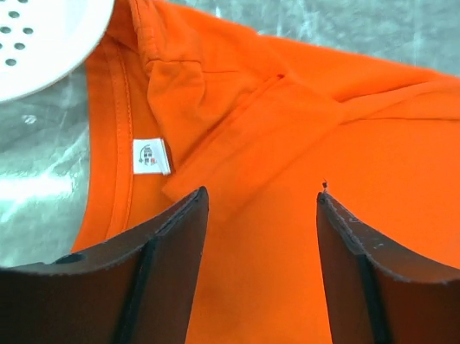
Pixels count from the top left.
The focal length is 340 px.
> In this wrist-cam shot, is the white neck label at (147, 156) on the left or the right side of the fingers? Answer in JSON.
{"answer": "left"}
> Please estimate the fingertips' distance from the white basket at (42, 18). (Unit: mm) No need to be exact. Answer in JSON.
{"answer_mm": 206}
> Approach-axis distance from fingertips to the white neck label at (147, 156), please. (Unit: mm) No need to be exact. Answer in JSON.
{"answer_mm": 77}
